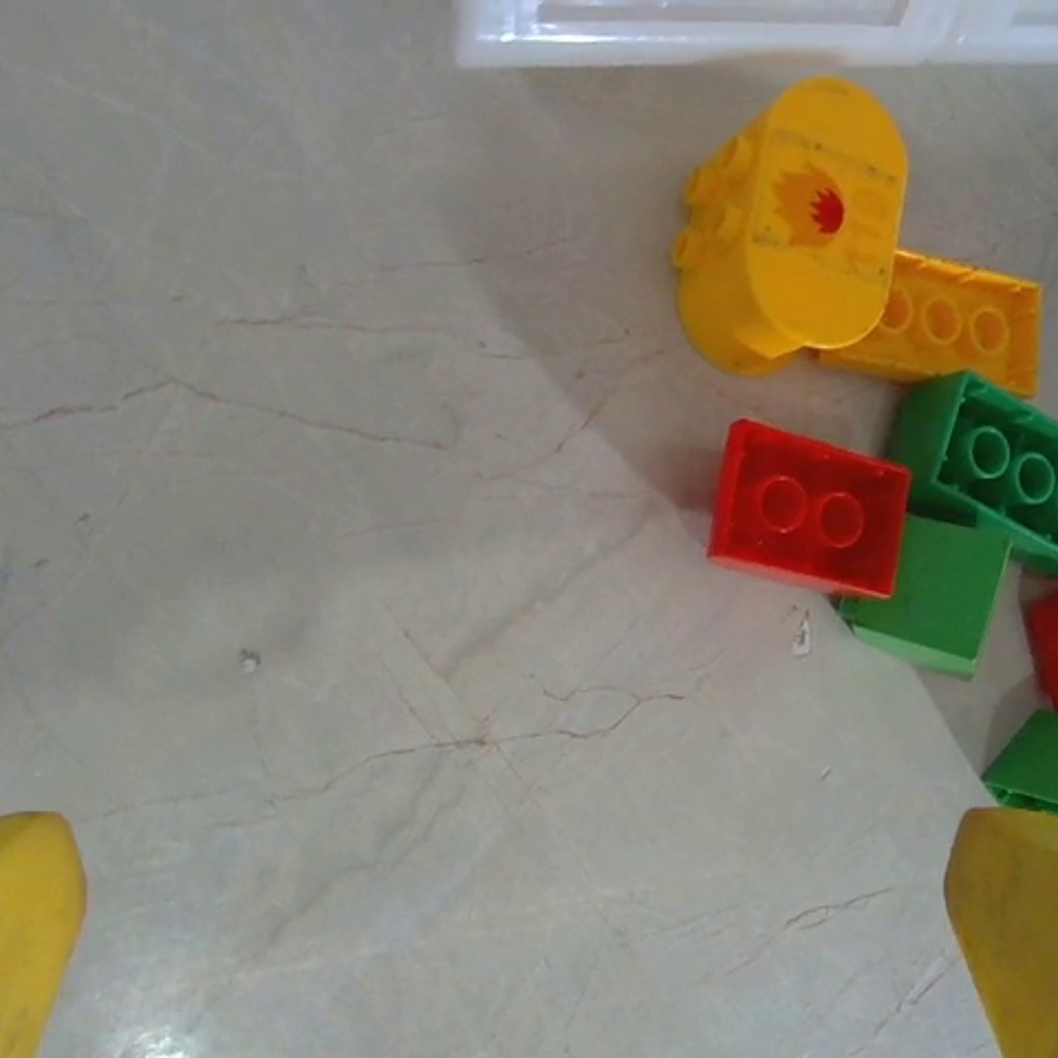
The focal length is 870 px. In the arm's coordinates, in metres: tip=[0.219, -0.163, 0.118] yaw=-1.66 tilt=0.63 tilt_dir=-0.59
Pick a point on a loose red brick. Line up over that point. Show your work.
Loose red brick: pixel (810, 505)
Going straight down, the gripper lands at: (356, 732)
Offset right in the image ≈ 0.102 m
Offset up in the image ≈ 0.050 m
Image right, in the arm's axes = (cos(yaw), sin(yaw)) = (cos(-1.66), sin(-1.66)) = (-0.089, -0.996)
Image up, in the arm's axes = (-sin(yaw), cos(yaw)) = (0.996, -0.089)
Move = offset right * image right + offset up * image up = 0.102 * (-0.089, -0.996) + 0.050 * (0.996, -0.089) = (0.041, -0.106) m
New position = tip + move = (0.219, -0.163) + (0.041, -0.106) = (0.260, -0.269) m
Distance to move = sqrt(0.041^2 + (-0.106)^2) = 0.114 m
Lined up before the move (within 0.02 m)? 0.114 >= 0.02, so no
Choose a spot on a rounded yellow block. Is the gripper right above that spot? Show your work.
Rounded yellow block: pixel (796, 223)
Going straight down, the gripper lands at: (356, 732)
Offset right in the image ≈ 0.091 m
Offset up in the image ≈ 0.111 m
Image right, in the arm's axes = (cos(yaw), sin(yaw)) = (cos(-1.66), sin(-1.66)) = (-0.089, -0.996)
Image up, in the arm's axes = (-sin(yaw), cos(yaw)) = (0.996, -0.089)
Move = offset right * image right + offset up * image up = 0.091 * (-0.089, -0.996) + 0.111 * (0.996, -0.089) = (0.102, -0.101) m
New position = tip + move = (0.219, -0.163) + (0.102, -0.101) = (0.321, -0.264) m
Distance to move = sqrt(0.102^2 + (-0.101)^2) = 0.144 m
Lined up (within 0.02 m)? 0.144 >= 0.02, so no
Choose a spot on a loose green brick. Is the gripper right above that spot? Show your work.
Loose green brick: pixel (1003, 466)
Going straight down, the gripper lands at: (356, 732)
Offset right in the image ≈ 0.157 m
Offset up in the image ≈ 0.061 m
Image right, in the arm's axes = (cos(yaw), sin(yaw)) = (cos(-1.66), sin(-1.66)) = (-0.089, -0.996)
Image up, in the arm's axes = (-sin(yaw), cos(yaw)) = (0.996, -0.089)
Move = offset right * image right + offset up * image up = 0.157 * (-0.089, -0.996) + 0.061 * (0.996, -0.089) = (0.047, -0.162) m
New position = tip + move = (0.219, -0.163) + (0.047, -0.162) = (0.266, -0.325) m
Distance to move = sqrt(0.047^2 + (-0.162)^2) = 0.169 m
Lined up (within 0.02 m)? 0.169 >= 0.02, so no
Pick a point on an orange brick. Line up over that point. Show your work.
Orange brick: pixel (942, 320)
Going straight down, the gripper lands at: (356, 732)
Offset right in the image ≈ 0.154 m
Offset up in the image ≈ 0.102 m
Image right, in the arm's axes = (cos(yaw), sin(yaw)) = (cos(-1.66), sin(-1.66)) = (-0.089, -0.996)
Image up, in the arm's axes = (-sin(yaw), cos(yaw)) = (0.996, -0.089)
Move = offset right * image right + offset up * image up = 0.154 * (-0.089, -0.996) + 0.102 * (0.996, -0.089) = (0.088, -0.162) m
New position = tip + move = (0.219, -0.163) + (0.088, -0.162) = (0.307, -0.325) m
Distance to move = sqrt(0.088^2 + (-0.162)^2) = 0.184 m
Lined up before the move (within 0.02 m)? 0.184 >= 0.02, so no
